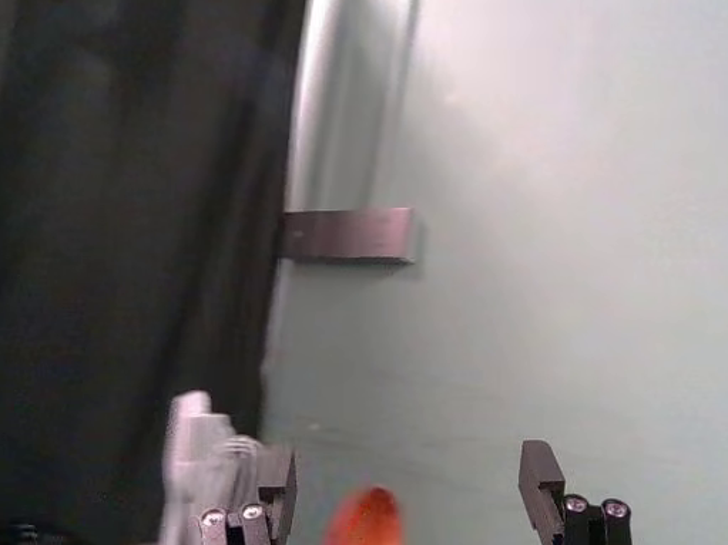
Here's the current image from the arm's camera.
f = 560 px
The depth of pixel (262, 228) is 40.2 in.
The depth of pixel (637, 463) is 27.3 in.
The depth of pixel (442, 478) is 32.3 in.
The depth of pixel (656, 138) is 29.3 in.
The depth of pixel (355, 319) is 37.6 in.
